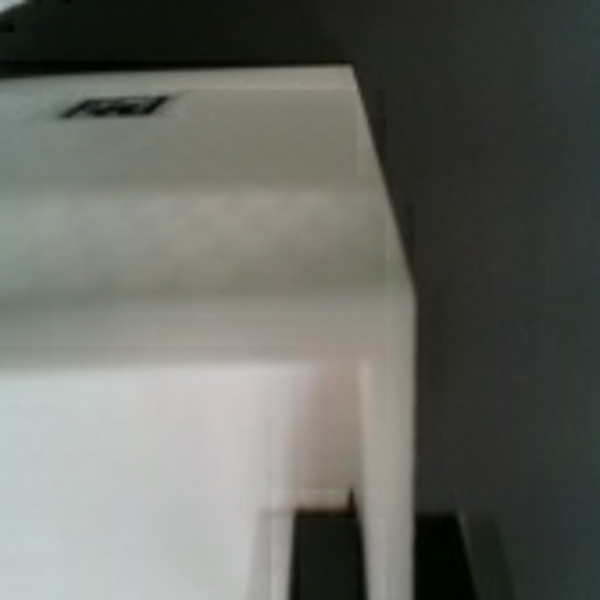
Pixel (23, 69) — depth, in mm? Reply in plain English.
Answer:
From where the picture was taken, pixel (23, 69) is about 180 mm away.
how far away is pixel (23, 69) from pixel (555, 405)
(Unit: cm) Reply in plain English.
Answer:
A string stretched from pixel (555, 405) to pixel (23, 69) would measure 18.6 cm.
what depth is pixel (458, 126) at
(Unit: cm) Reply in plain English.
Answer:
Relative to the camera, pixel (458, 126) sits at a depth of 17.7 cm.
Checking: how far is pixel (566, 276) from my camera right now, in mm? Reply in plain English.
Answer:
The estimated depth of pixel (566, 276) from the camera is 185 mm.
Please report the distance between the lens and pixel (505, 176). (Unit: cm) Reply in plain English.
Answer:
The depth of pixel (505, 176) is 18.0 cm.
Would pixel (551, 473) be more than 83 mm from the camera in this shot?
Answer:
Yes
